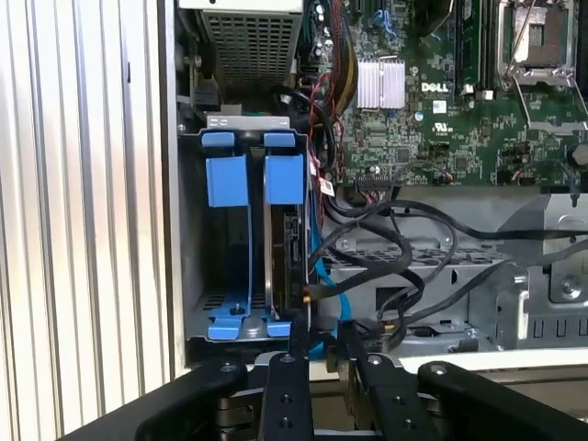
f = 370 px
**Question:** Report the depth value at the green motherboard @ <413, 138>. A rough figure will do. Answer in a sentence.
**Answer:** In this image, the depth of the green motherboard @ <413, 138> is roughly 34 centimeters.

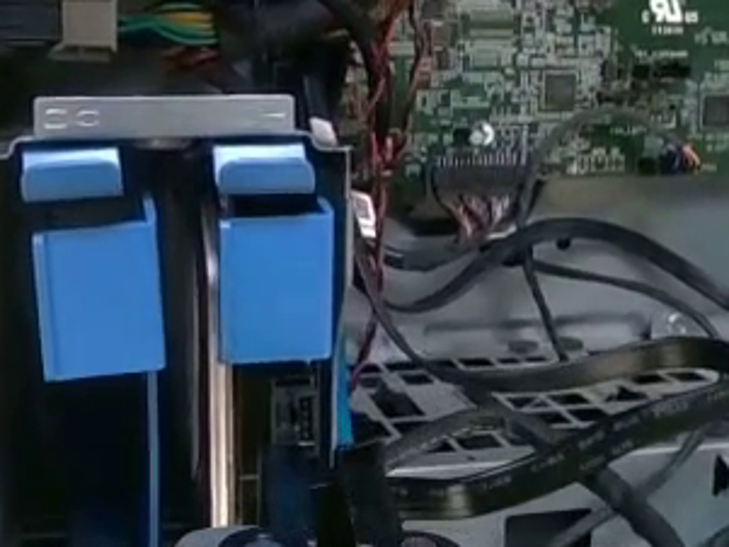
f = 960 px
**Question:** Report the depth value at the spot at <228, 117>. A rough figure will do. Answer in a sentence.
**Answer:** In this image, the depth of the spot at <228, 117> is roughly 16 centimeters.

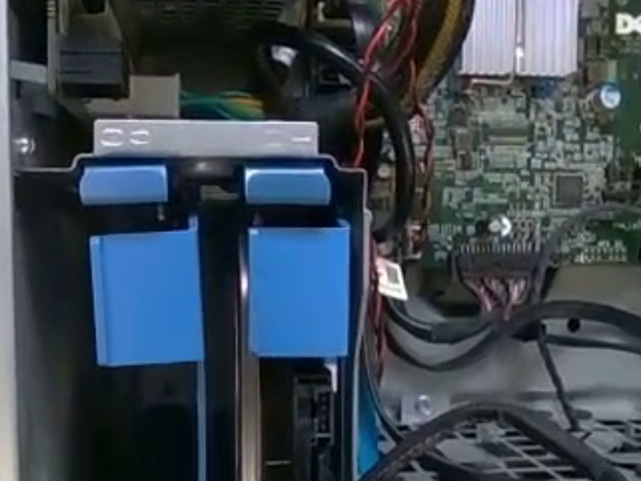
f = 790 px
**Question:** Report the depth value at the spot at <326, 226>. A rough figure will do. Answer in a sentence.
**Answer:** In this image, the depth of the spot at <326, 226> is roughly 16 centimeters.

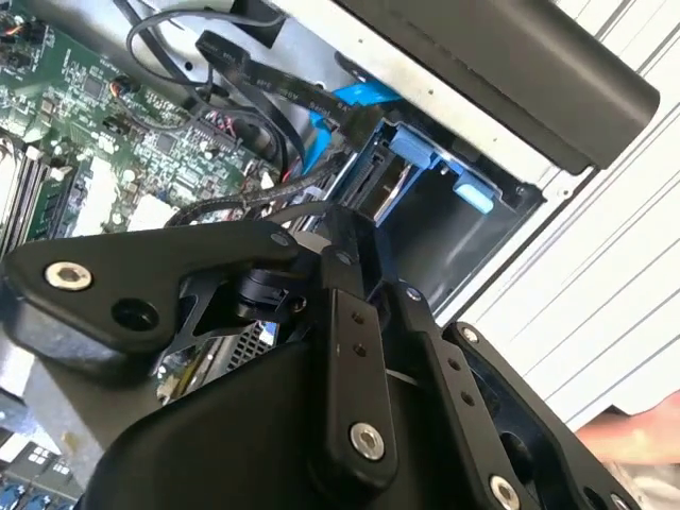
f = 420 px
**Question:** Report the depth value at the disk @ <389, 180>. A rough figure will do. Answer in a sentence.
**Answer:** In this image, the depth of the disk @ <389, 180> is roughly 17 centimeters.

